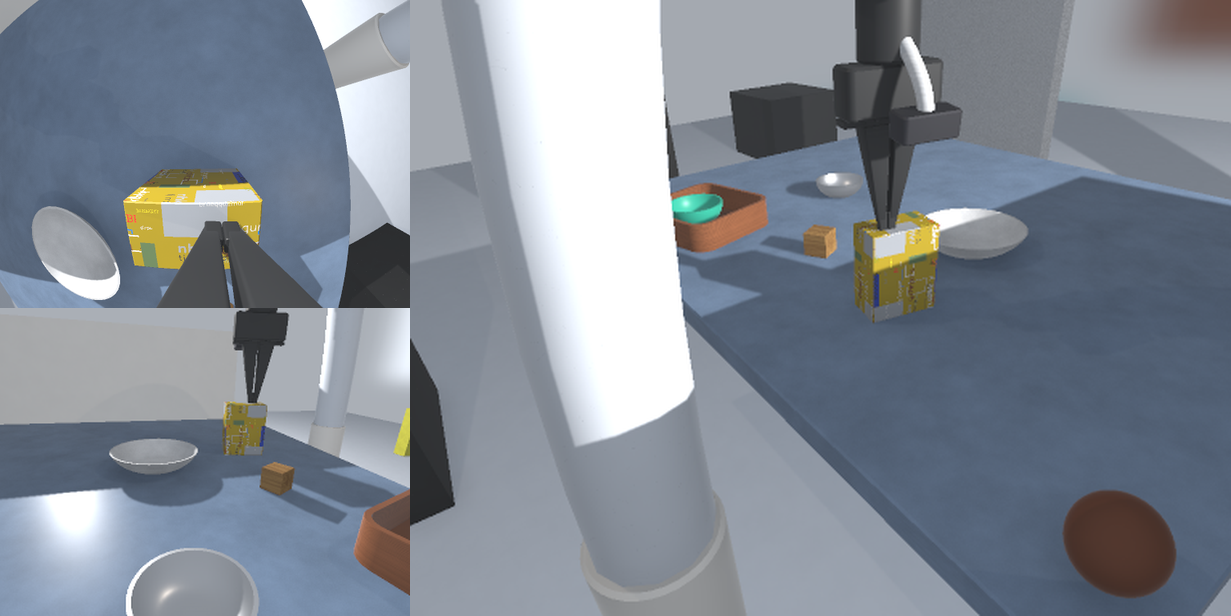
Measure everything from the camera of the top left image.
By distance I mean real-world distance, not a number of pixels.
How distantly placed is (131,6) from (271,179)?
25.9 cm

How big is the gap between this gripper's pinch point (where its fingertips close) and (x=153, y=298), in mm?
216

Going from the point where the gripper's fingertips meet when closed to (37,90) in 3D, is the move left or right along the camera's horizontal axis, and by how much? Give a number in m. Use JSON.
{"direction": "left", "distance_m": 0.235}

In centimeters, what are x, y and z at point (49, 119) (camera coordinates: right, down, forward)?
(-19.8, -4.3, 19.5)

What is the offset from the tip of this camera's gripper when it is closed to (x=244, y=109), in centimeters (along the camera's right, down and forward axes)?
(3.1, -8.4, 9.1)

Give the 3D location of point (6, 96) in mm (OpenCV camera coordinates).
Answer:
(-315, -91, 191)

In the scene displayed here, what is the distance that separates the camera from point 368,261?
713 millimetres

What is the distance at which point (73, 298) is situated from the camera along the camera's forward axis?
8.91 inches

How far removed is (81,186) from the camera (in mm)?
203

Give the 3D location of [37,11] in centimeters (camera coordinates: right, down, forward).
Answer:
(-27.2, -23.0, 17.6)

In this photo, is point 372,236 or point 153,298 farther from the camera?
point 372,236

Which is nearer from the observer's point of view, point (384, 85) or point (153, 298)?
point (153, 298)

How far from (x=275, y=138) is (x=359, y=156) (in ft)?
3.41

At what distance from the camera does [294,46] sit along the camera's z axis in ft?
0.60

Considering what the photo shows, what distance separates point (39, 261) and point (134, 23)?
1.295 ft

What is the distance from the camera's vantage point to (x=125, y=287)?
21.8 centimetres

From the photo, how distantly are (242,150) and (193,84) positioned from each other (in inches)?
3.23

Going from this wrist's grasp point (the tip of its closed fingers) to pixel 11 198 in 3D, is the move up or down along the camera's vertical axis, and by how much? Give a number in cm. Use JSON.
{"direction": "down", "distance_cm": 3.4}

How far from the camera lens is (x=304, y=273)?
0.694 ft

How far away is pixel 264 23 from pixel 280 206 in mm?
204

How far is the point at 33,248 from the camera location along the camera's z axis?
0.22 metres

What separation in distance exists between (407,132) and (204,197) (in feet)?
5.22

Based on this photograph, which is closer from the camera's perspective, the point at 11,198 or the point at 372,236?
the point at 11,198

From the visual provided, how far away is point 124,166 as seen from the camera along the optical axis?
0.653 ft

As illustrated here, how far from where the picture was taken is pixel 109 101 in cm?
19.2
